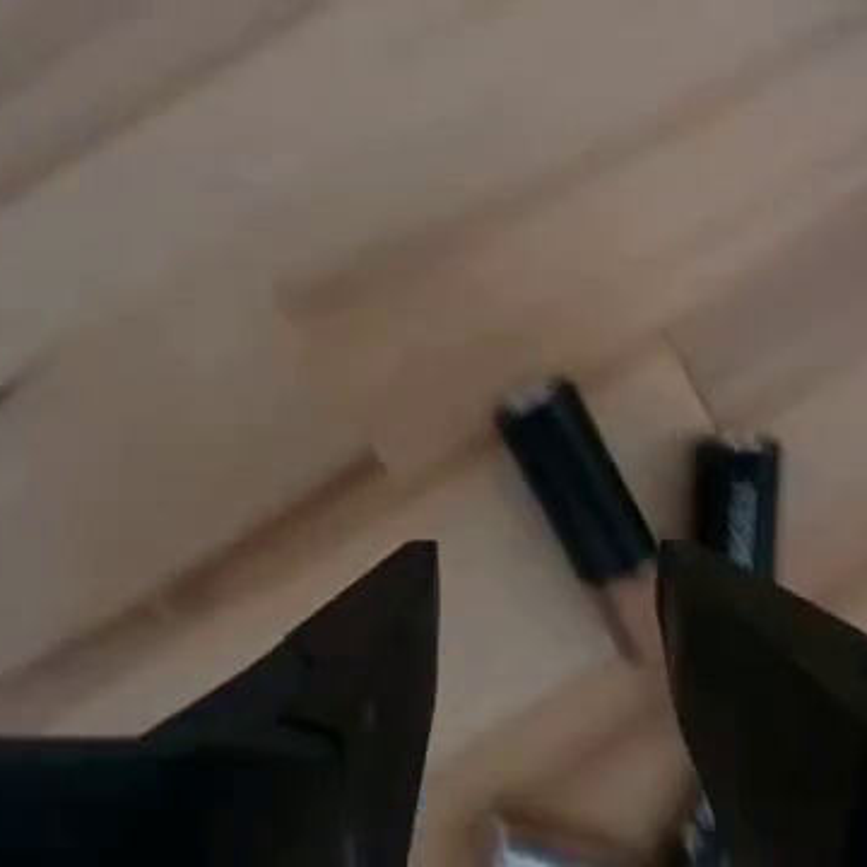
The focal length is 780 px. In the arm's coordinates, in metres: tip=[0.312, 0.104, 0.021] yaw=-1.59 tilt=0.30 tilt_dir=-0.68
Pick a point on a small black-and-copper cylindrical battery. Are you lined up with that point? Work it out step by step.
Small black-and-copper cylindrical battery: at (547, 425)
Going straight down, the gripper lands at: (506, 539)
Gap right in the image ≈ 0.005 m
Gap up in the image ≈ 0.020 m
Image right, in the arm's axes = (cos(yaw), sin(yaw)) = (cos(-1.59), sin(-1.59)) = (-0.019, -1.000)
Image up, in the arm's axes = (-sin(yaw), cos(yaw)) = (1.000, -0.019)
Move = gap right × image right + gap up × image up = 0.005 × (-0.019, -1.000) + 0.020 × (1.000, -0.019) = (0.020, -0.005) m
Goal = tip + move = (0.312, 0.104) + (0.020, -0.005) = (0.332, 0.099) m
Distance to move = √(0.020² + (-0.005)²) = 0.021 m
Lined up (within 0.02 m)? 0.021 ≥ 0.02, so no
